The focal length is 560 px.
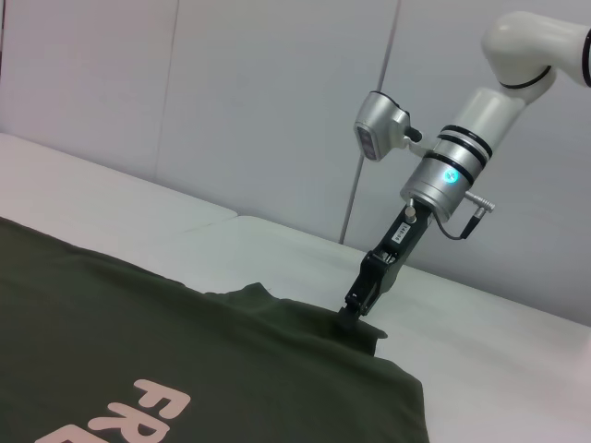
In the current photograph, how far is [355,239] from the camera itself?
88.6 centimetres

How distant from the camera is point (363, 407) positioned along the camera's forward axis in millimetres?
455

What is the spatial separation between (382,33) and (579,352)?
491 mm

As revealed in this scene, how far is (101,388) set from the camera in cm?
41.2

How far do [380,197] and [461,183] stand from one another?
32.6cm

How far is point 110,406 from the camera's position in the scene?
0.39 metres

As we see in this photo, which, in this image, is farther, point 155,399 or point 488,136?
point 488,136

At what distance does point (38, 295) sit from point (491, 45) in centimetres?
48.2

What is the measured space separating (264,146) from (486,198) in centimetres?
34.8

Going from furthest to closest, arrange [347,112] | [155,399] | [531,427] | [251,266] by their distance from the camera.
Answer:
[347,112]
[251,266]
[531,427]
[155,399]

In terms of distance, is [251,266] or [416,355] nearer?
[416,355]

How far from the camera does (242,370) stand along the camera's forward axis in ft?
1.54

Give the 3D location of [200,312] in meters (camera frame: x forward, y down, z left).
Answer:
(0.548, 0.086, 0.086)

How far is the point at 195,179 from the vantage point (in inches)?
38.21

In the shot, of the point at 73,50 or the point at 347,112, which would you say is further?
the point at 73,50

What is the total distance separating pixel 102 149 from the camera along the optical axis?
1.02 meters

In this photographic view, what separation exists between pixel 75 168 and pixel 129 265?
424 mm

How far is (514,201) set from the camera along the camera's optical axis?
0.80m

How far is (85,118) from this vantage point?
3.353ft

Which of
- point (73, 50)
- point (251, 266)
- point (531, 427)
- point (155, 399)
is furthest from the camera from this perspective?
point (73, 50)

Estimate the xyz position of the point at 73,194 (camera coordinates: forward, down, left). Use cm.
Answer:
(84.2, -4.5, 32.1)

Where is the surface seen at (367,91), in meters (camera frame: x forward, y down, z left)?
(0.828, -0.195, -0.114)

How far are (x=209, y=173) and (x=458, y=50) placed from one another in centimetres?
43.7
